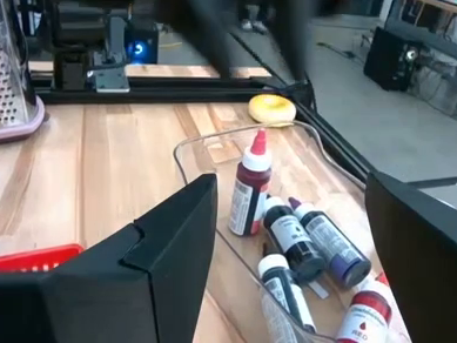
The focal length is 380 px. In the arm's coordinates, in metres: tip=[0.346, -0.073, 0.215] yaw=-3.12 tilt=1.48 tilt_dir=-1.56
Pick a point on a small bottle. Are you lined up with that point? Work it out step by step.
Small bottle: at (255, 167)
Spot straight below the gripper: below the image
Offset right in the image ≈ -0.005 m
Offset up in the image ≈ 0.233 m
Image right, in the arm's axes = (cos(yaw), sin(yaw)) = (cos(-3.12), sin(-3.12)) = (-1.000, -0.022)
Image up, in the arm's axes = (-sin(yaw), cos(yaw)) = (0.022, -1.000)
Move = offset right * image right + offset up * image up = -0.005 * (-1.000, -0.022) + 0.233 * (0.022, -1.000) = (0.010, -0.233) m
New position = tip + move = (0.346, -0.073) + (0.010, -0.233) = (0.356, -0.306) m
Length of the move = sqrt(0.010^2 + (-0.233)^2) = 0.233 m
Lined up (within 0.02 m)? 0.233 >= 0.02, so no
